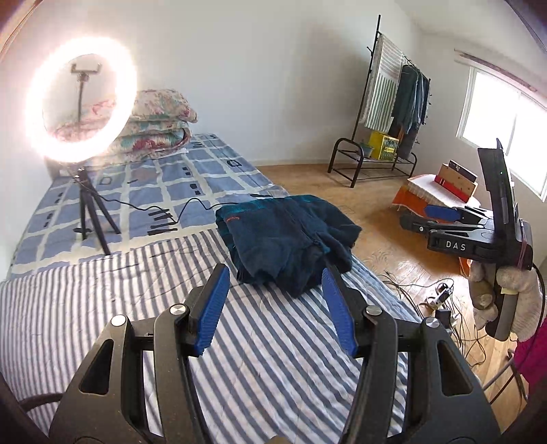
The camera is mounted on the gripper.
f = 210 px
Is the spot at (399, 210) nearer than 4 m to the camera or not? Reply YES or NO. YES
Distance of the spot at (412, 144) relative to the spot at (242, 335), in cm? 281.6 cm
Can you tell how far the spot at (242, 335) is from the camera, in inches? 12.1 in
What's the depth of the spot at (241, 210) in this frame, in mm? 464 mm
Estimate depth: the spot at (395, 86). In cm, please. 167.4 cm
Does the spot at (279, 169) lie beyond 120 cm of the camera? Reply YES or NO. YES
